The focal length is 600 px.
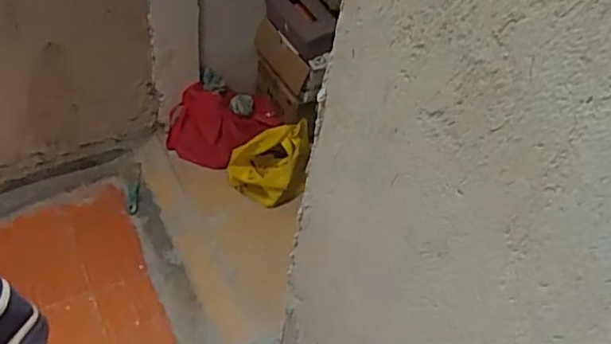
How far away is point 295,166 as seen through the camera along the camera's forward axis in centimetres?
173.7

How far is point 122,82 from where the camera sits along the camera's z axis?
167.4 centimetres

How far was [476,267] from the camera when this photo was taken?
1.997 feet

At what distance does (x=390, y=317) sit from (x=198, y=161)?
3.720ft

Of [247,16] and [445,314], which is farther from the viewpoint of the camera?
[247,16]

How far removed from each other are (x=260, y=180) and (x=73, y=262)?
1.828 feet

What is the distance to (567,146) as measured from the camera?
0.458 meters

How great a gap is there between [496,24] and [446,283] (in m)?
0.301

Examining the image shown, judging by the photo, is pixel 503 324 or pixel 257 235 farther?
pixel 257 235

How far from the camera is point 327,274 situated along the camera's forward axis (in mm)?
980

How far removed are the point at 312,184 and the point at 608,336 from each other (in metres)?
0.509

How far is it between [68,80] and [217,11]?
459 mm

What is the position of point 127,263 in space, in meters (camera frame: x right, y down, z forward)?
(-0.486, 0.249, 1.632)

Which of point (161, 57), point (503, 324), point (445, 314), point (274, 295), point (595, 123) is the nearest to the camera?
point (595, 123)

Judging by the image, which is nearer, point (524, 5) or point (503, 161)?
point (524, 5)

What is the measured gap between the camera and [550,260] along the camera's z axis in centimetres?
51.1

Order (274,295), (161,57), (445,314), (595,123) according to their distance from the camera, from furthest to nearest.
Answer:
(161,57)
(274,295)
(445,314)
(595,123)

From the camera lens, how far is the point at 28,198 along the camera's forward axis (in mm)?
1705

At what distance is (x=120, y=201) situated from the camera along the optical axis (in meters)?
1.725

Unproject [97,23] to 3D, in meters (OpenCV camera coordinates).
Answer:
(-0.549, -0.391, 1.577)

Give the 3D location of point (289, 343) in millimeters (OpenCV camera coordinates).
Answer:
(-34, 356, 1241)

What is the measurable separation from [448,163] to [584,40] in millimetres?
206

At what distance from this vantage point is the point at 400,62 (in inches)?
24.52
